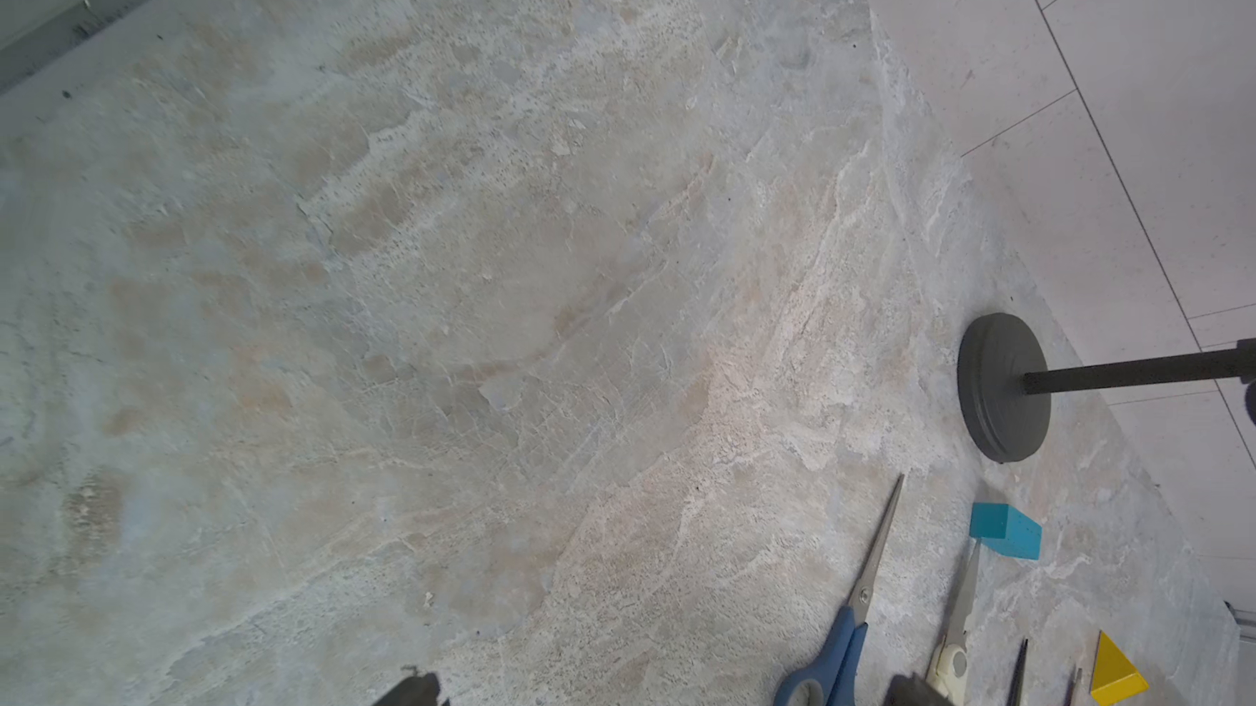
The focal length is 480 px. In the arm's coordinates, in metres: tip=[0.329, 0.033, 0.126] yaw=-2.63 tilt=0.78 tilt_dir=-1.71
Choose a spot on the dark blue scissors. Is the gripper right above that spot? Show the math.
Dark blue scissors: at (825, 679)
Spot straight below the gripper: (519, 589)
Gap right in the image ≈ 0.165 m
Gap up in the image ≈ -0.060 m
Image right, in the arm's axes = (cos(yaw), sin(yaw)) = (cos(-2.63), sin(-2.63)) = (-0.872, -0.490)
Image up, in the arm's axes = (-sin(yaw), cos(yaw)) = (0.490, -0.872)
Move = gap right × image right + gap up × image up = 0.165 × (-0.872, -0.490) + (-0.060) × (0.490, -0.872) = (-0.173, -0.029) m
Goal = tip + move = (0.329, 0.033) + (-0.173, -0.029) = (0.156, 0.004) m
Distance to move = √((-0.173)² + (-0.029)²) = 0.175 m
Lined up (within 0.02 m)? 0.175 ≥ 0.02, so no
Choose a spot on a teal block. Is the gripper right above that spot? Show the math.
Teal block: at (1011, 534)
Spot straight below the gripper: (519, 589)
Gap right in the image ≈ 0.333 m
Gap up in the image ≈ 0.005 m
Image right, in the arm's axes = (cos(yaw), sin(yaw)) = (cos(-2.63), sin(-2.63)) = (-0.872, -0.490)
Image up, in the arm's axes = (-sin(yaw), cos(yaw)) = (0.490, -0.872)
Move = gap right × image right + gap up × image up = 0.333 × (-0.872, -0.490) + 0.005 × (0.490, -0.872) = (-0.288, -0.168) m
Goal = tip + move = (0.329, 0.033) + (-0.288, -0.168) = (0.041, -0.135) m
Distance to move = √((-0.288)² + (-0.168)²) = 0.333 m
Lined up (within 0.02 m)? 0.333 ≥ 0.02, so no
